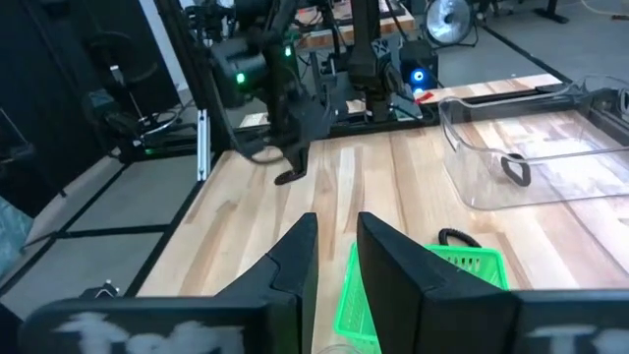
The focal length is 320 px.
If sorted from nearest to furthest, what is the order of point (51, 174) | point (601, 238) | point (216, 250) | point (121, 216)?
point (601, 238) → point (216, 250) → point (121, 216) → point (51, 174)

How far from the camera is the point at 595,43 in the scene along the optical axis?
9.549ft

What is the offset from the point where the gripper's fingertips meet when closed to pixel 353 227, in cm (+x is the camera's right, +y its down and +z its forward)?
(4.8, 5.9, 36.0)

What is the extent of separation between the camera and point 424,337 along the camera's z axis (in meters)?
0.060

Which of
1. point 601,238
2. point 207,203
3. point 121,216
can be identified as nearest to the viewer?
point 601,238

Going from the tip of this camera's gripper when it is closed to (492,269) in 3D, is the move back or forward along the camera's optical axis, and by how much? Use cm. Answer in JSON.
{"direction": "forward", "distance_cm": 21.1}

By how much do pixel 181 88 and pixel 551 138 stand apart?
358.9 centimetres

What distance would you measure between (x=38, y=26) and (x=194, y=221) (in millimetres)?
2695

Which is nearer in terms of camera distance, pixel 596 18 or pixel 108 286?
pixel 108 286

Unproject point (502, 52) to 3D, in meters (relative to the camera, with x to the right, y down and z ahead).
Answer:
(1.887, -1.212, 3.155)

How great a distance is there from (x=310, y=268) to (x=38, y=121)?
2.998 metres

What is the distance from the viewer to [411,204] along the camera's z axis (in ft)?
1.595

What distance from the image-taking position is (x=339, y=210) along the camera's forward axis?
50.5 centimetres

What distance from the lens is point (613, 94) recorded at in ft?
1.820

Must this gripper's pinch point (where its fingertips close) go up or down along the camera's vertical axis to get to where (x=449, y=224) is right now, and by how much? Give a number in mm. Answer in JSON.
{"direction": "down", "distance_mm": 50}

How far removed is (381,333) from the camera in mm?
83

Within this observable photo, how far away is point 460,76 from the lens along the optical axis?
2.895 metres

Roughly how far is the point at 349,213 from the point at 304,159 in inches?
4.33

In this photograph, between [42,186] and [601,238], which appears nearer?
[601,238]

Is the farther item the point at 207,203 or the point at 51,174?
the point at 51,174

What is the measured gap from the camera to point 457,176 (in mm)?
474

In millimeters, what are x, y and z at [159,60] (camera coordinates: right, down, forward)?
(-1541, -1144, 3194)

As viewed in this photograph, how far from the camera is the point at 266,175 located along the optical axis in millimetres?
629

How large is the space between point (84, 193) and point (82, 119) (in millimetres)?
615

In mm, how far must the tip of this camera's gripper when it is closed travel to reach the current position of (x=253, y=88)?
321

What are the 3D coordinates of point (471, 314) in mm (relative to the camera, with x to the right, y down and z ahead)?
(23, 20, 46)

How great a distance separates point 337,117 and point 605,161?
0.474m
